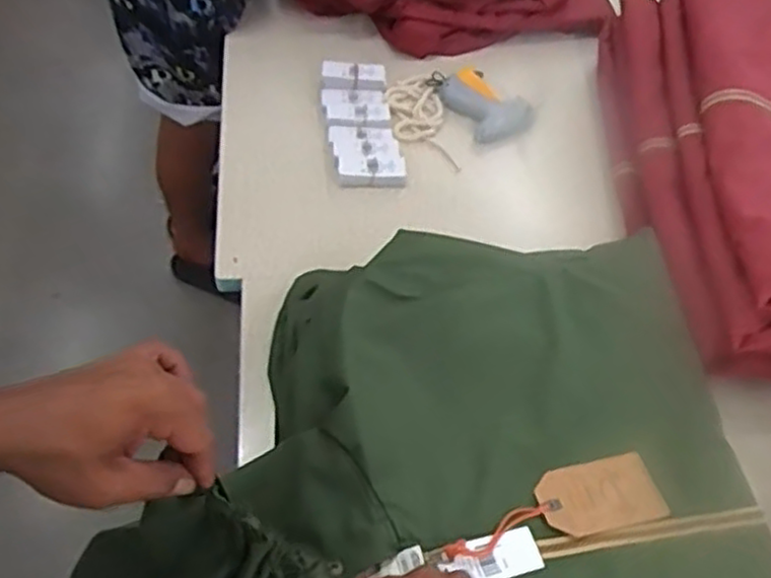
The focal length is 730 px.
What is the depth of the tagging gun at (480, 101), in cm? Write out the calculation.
Edges: (459, 70), (515, 135)
Actual span ≈ 11.5 cm
Span in pixels = √((515 - 459)² + (135 - 70)²) = 86 px
Depth = focal length · actual span / span in pixels = 730 · 11.5 / 86 = 97.6 cm
